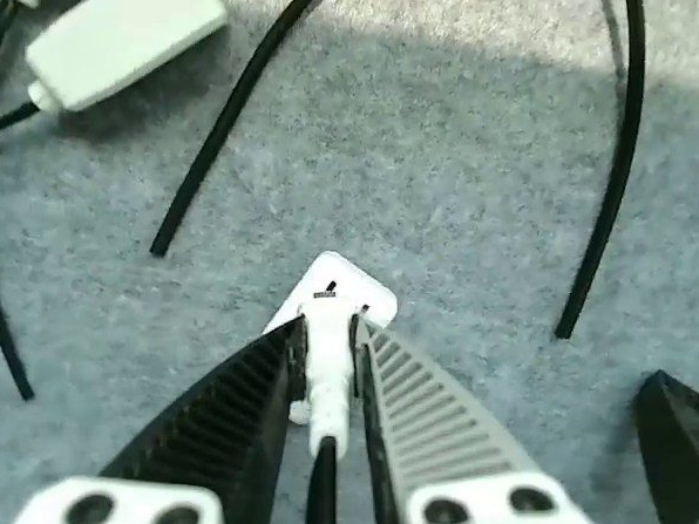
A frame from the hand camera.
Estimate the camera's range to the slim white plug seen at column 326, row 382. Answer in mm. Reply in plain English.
Around 125 mm.

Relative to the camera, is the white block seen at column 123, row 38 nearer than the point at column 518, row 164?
yep

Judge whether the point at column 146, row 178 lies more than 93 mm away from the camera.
yep

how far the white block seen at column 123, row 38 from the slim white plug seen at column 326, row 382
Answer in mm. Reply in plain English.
Straight line: 99 mm.

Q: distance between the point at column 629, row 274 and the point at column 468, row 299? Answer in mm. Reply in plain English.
Estimated: 61 mm.

